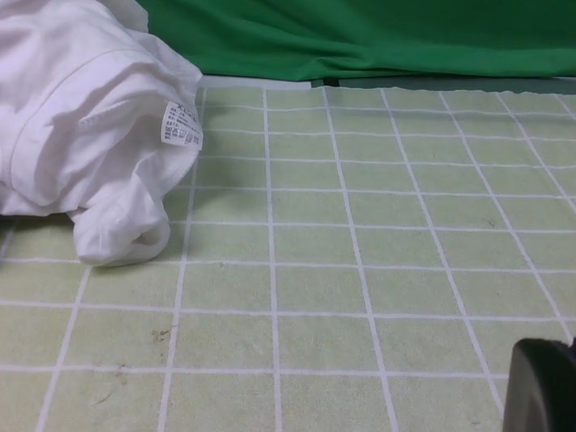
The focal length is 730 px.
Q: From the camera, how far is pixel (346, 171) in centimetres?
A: Somewhere near 48.9 centimetres.
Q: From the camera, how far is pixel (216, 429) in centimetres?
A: Somewhere near 30.4 centimetres.
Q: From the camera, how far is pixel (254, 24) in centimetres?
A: Somewhere near 59.4 centimetres.
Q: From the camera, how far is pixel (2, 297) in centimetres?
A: Somewhere near 36.3 centimetres.
